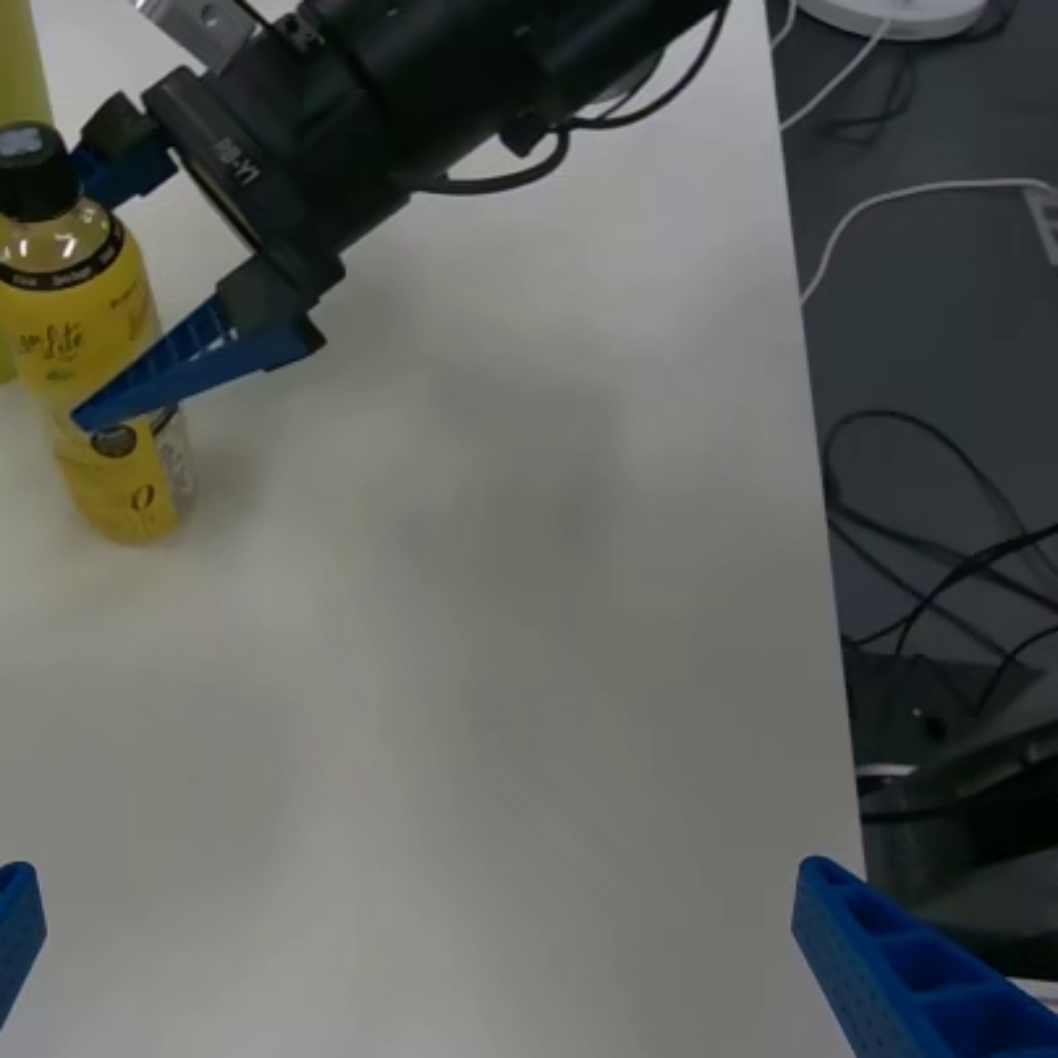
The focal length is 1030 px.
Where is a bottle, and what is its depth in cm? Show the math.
Position in the image: (69, 297)
Edges: (10, 350), (155, 312)
Apparent span = sqrt((155 - 10)^2 + (350 - 312)^2) = 150 px
True span ≈ 5.9 cm
Distance = focal length * true span / apparent span = 1030 * 5.9 / 150 = 40.5 cm
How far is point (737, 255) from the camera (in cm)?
61.8
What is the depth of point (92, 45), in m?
0.754
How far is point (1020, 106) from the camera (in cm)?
206.3
